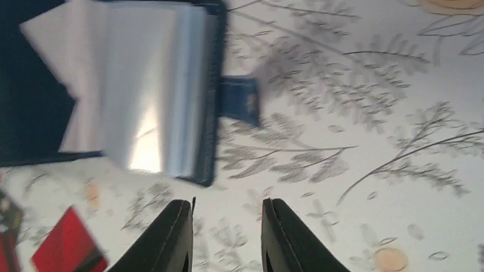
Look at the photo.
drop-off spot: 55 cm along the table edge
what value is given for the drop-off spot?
55 cm

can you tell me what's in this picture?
a dark blue wallet-like item with pale panels lies on a white cloth with a leaf and branch print, with something red at the lower left and two black gripper tips at the bottom.

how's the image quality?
it's a bit soft and blurry, but bright enough to make things out.

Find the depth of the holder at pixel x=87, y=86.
20.4 cm

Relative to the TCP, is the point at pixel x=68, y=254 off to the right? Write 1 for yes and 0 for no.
0

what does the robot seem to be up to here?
maybe handling a wallet-like item

